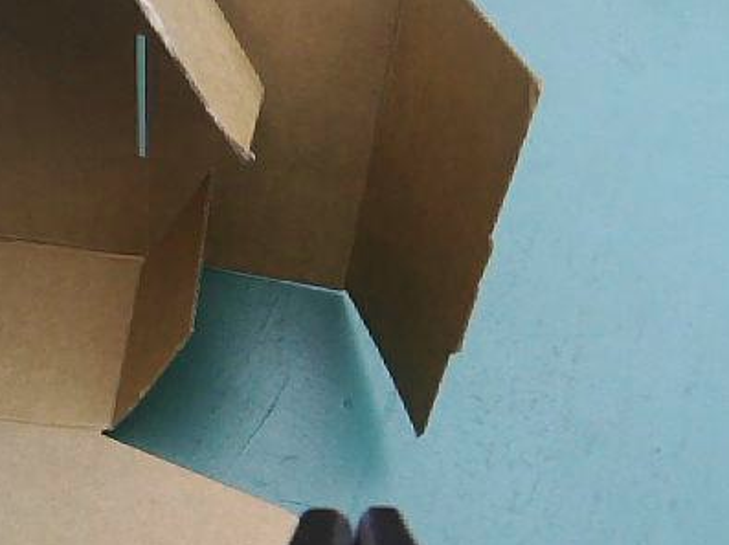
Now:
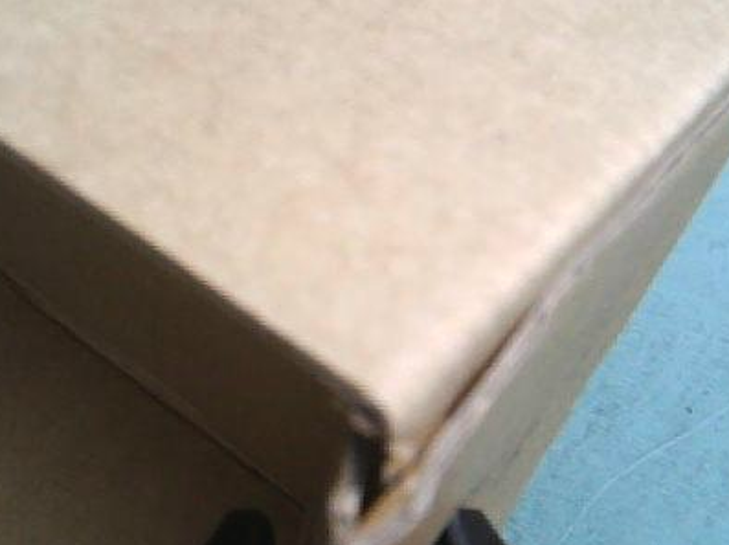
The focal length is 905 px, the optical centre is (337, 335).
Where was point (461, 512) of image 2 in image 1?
on the gripper
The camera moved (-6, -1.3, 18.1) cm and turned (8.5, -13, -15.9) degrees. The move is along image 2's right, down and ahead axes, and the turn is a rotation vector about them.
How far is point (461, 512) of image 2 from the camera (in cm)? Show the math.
In image 1: it moves with the camera, so can't triangulate
Depth by eye ≈ 11.6 cm
